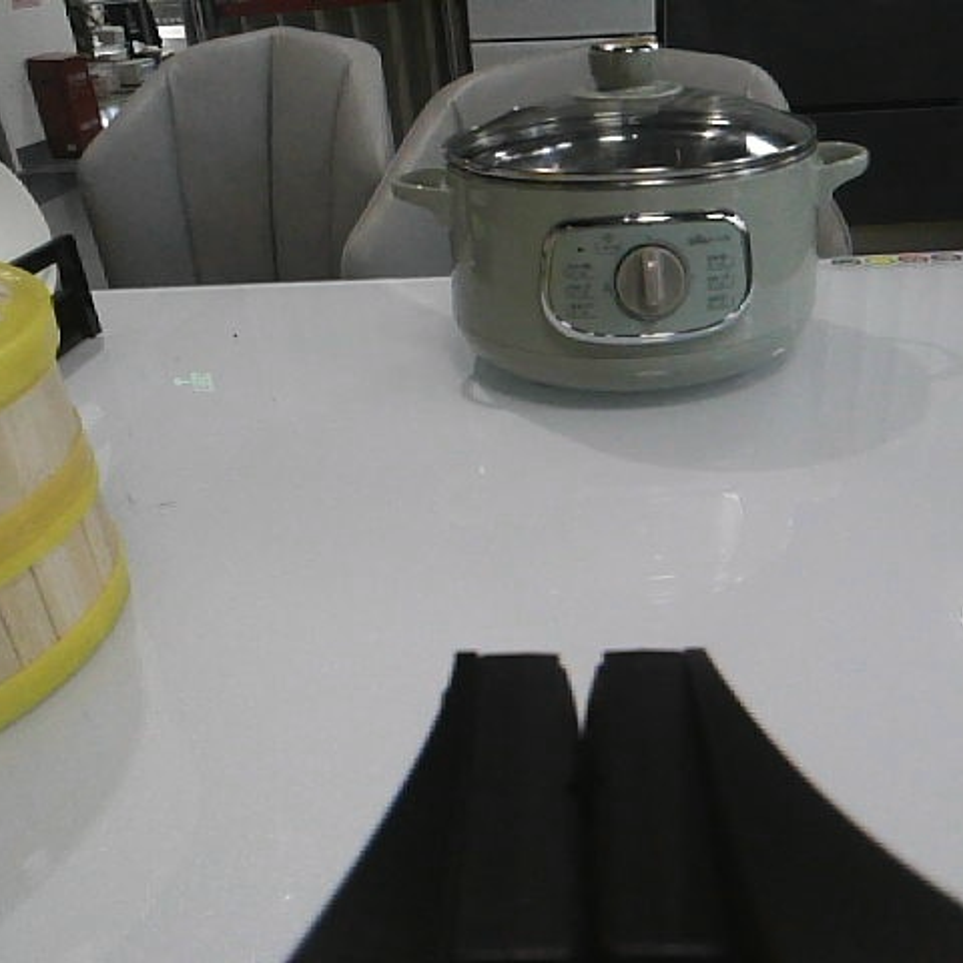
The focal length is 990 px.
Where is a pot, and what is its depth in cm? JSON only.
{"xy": [628, 219], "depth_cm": 54.0}
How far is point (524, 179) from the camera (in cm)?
55.2
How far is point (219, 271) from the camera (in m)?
1.528
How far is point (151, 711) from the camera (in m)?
0.383
